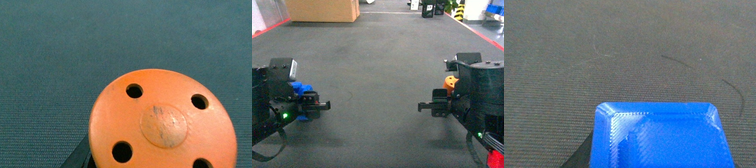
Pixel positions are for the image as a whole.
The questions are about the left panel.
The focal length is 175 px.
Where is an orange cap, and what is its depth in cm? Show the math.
Position in the image: (163, 132)
Endpoints: (89, 130), (233, 130)
Apparent size = 233 - 89 = 144 px
Physical size ~ 5.4 cm
Depth = focal length * physical size / apparent size = 175 * 5.4 / 144 = 6.6 cm
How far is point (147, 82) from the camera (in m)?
0.070
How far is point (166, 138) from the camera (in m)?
0.062
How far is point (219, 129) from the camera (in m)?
0.064
